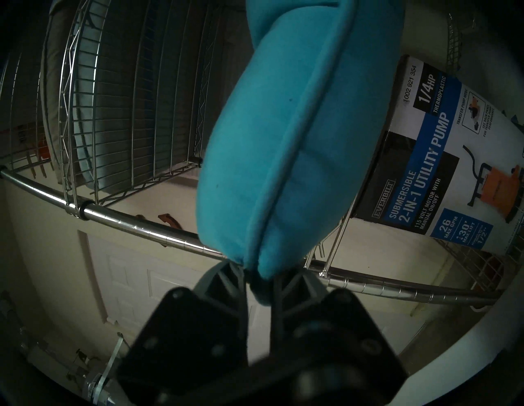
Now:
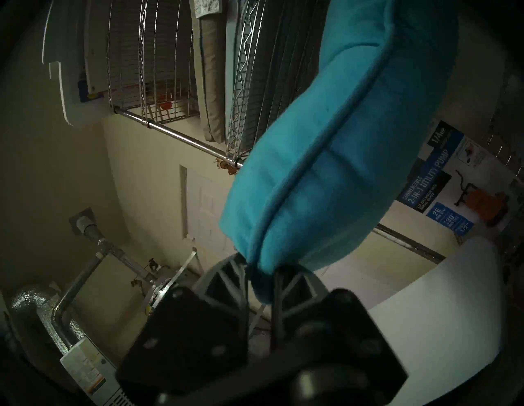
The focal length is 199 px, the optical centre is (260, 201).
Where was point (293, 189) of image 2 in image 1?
moved
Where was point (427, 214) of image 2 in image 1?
[431, 235]
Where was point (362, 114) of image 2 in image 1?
moved
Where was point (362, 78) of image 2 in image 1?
moved
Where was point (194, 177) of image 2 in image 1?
[97, 242]
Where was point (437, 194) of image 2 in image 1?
[443, 195]
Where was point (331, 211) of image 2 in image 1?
moved
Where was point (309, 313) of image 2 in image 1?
on the gripper
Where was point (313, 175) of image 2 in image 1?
moved
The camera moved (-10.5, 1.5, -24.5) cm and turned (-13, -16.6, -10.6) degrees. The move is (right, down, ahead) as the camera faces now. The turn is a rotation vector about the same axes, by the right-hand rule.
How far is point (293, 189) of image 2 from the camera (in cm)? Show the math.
Match in image 1: it moved, so can't triangulate
Depth by eye ≈ 8.5 cm
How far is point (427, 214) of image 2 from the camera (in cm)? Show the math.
Match in image 1: (431, 235)
Lens distortion: too large to triangulate
Depth by eye ≈ 42.0 cm
